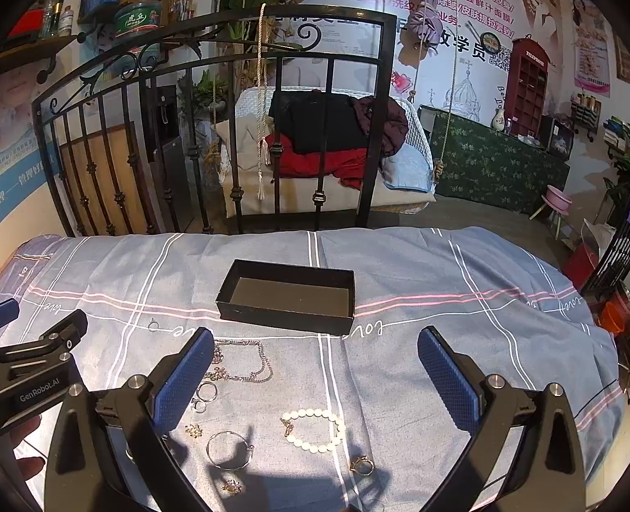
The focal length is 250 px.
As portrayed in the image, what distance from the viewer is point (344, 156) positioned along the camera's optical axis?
1.135 m

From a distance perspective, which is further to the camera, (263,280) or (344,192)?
(344,192)

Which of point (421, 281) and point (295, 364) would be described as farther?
point (421, 281)

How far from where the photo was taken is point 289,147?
1.124m

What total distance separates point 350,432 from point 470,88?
272.8 centimetres

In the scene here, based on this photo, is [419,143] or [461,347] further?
[419,143]

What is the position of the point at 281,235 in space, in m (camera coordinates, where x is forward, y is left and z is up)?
(0.517, 0.070, 0.042)

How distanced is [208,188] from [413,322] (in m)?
1.806

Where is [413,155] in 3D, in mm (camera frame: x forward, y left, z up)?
(1204, -531, 541)

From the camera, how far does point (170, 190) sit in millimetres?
633

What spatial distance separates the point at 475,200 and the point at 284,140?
71.99 inches

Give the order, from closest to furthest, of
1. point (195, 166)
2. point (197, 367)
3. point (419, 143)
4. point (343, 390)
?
point (197, 367)
point (343, 390)
point (195, 166)
point (419, 143)

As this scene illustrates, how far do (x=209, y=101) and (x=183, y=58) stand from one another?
1.522ft

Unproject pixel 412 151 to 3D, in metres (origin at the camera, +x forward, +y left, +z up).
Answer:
(1.225, -0.536, 0.572)

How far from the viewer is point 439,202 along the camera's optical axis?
73.36 inches

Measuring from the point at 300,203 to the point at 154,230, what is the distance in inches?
25.38

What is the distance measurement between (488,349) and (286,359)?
12.17 inches

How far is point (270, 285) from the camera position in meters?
0.415

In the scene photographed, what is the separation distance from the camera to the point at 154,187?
1008 millimetres

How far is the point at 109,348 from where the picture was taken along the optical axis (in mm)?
270

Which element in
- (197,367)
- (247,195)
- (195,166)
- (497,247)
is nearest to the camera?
(197,367)

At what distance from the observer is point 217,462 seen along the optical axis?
0.189 metres

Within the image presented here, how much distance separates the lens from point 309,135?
110.9 centimetres
